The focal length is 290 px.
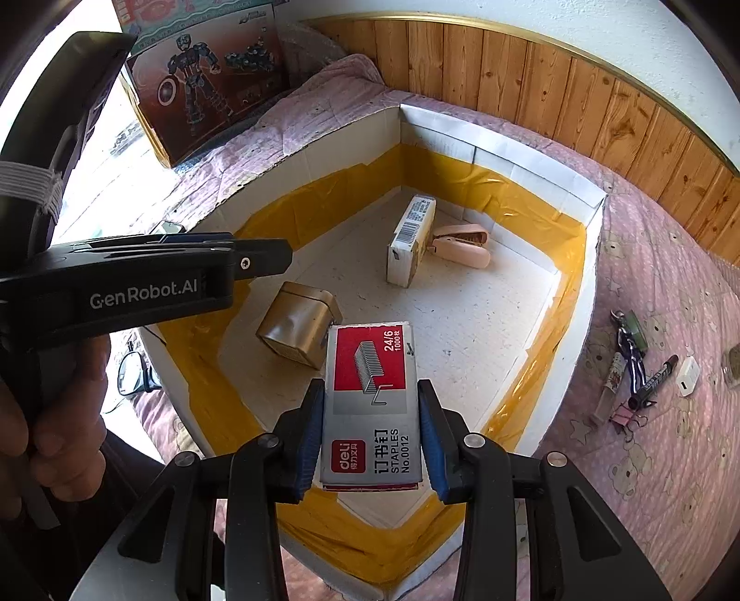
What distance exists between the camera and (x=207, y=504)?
0.185ft

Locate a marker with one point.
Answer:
(655,382)

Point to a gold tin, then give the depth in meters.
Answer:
(301,324), 0.203 meters

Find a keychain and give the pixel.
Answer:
[629, 342]

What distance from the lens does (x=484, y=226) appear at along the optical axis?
28.4cm

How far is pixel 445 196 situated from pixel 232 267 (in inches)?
10.83

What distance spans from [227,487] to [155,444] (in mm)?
238

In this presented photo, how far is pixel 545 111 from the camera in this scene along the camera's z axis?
381 mm

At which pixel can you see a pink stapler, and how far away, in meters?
[463, 243], 0.259 meters

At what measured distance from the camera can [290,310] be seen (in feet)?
0.687

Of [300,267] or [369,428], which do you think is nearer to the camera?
[369,428]

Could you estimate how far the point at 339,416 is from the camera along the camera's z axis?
0.334ft

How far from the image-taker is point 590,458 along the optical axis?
169 mm

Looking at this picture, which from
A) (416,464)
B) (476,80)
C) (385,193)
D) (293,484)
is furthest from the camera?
(476,80)

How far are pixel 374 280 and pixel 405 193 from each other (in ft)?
0.430

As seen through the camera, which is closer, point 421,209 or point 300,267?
point 421,209

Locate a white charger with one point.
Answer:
(687, 377)

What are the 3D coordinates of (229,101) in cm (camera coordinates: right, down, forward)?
(-36.1, -54.7, 51.4)

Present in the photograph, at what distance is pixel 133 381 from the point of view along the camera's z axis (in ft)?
0.747

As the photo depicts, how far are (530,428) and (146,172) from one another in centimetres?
89.5

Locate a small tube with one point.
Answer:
(611, 384)

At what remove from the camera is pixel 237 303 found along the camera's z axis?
232mm

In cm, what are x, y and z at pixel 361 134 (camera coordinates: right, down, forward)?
(-0.8, -16.6, 22.7)
